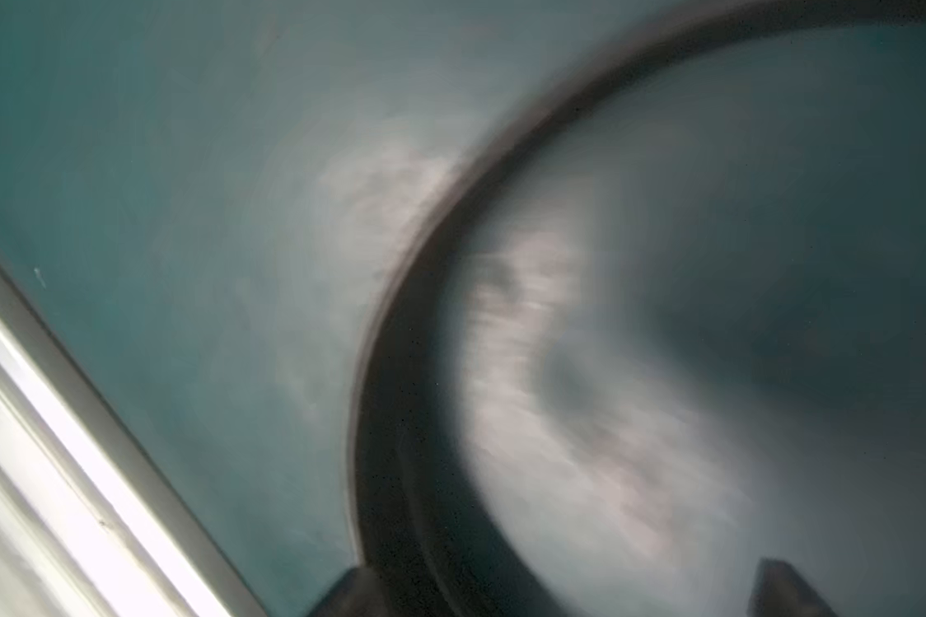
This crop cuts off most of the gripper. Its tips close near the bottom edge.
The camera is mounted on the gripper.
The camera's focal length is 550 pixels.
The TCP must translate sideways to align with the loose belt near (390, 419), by 4 cm left.
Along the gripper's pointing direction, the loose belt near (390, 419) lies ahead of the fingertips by 6 cm.
